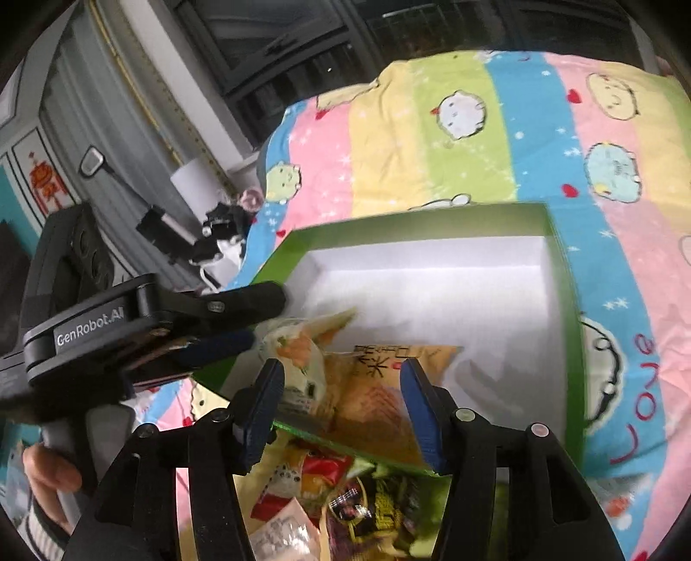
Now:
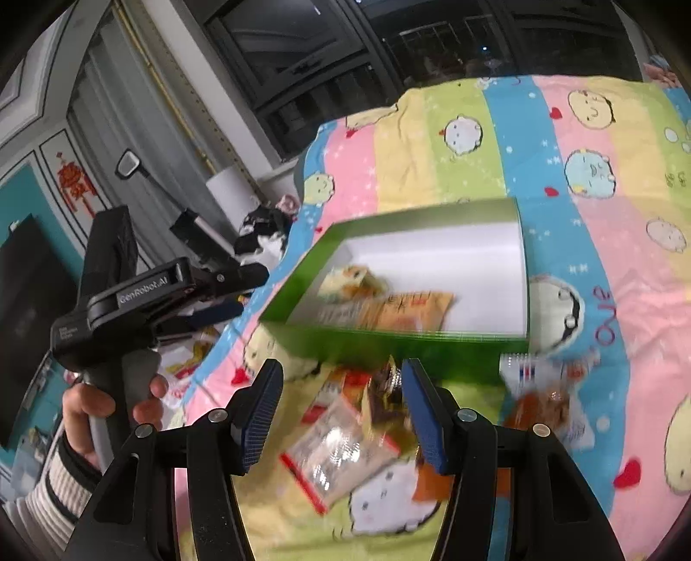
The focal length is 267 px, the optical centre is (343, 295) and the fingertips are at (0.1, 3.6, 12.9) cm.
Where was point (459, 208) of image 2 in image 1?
[465, 212]
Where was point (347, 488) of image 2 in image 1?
out of view
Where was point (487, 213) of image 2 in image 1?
[502, 221]
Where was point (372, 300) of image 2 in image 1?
[342, 356]
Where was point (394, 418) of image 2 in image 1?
[366, 548]
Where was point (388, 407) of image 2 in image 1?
[356, 539]
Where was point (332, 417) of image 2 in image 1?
[286, 526]
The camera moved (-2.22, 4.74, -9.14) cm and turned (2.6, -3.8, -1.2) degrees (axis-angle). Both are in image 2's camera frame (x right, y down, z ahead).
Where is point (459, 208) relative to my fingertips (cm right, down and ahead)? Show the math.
Same point in image 1: (465, 212)
Lens distortion: too large to triangulate
Estimated depth ≈ 29.0 cm
Right of the camera ≈ 14.2 cm
Down from the camera ≈ -10.6 cm
Offset = (right, down, depth) - fingertips = (14.2, -10.6, 29.0) - (0.1, 3.6, 12.9) = (14.1, -14.2, 16.1) cm
Would the fingertips close on that exact spot? no
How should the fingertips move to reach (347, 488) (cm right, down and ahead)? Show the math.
Same point in image 1: out of view, so can't triangulate
Estimated depth ≈ 17.1 cm
Right of the camera ≈ 0.3 cm
Down from the camera ≈ 15.3 cm
Offset = (right, down, depth) - fingertips = (0.3, 15.3, 17.1) - (0.1, 3.6, 12.9) = (0.2, 11.7, 4.2) cm
Would the fingertips close on that exact spot? no
